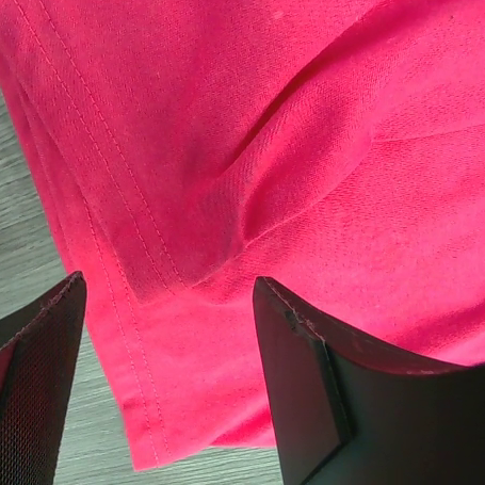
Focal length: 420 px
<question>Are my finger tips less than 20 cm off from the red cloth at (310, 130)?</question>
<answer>yes</answer>
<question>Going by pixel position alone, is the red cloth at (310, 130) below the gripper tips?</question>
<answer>no</answer>
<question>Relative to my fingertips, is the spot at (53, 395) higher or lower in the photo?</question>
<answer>lower</answer>
